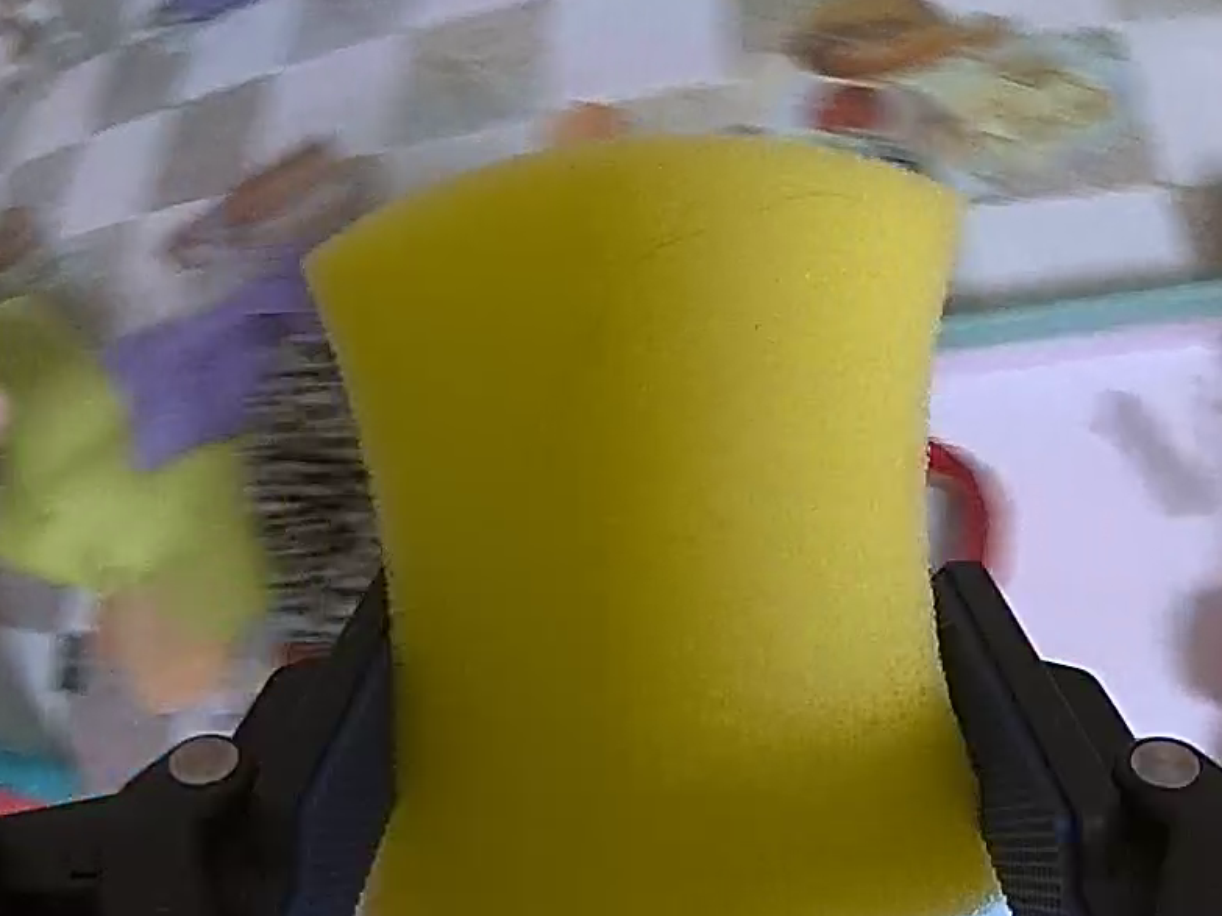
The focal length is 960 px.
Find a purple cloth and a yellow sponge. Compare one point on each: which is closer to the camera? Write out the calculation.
Purple cloth: pixel (191, 378), depth ~ 29.0 cm
Yellow sponge: pixel (634, 378), depth ~ 8.6 cm
Depths: 8.6 < 29.0
Answer: yellow sponge
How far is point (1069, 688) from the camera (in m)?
0.084
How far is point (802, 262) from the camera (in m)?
0.090
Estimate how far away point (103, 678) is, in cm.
28.9
